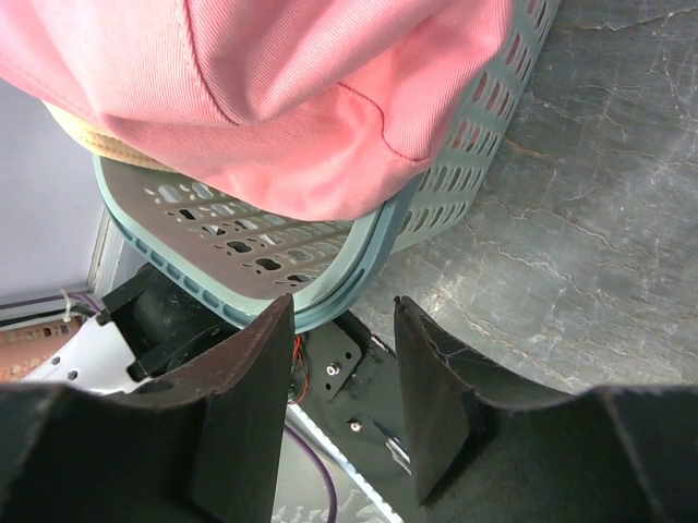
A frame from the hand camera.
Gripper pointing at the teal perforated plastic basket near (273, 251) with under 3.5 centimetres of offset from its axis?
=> no
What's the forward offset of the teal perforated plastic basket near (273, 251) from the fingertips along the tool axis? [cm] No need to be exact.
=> Roughly 7 centimetres.
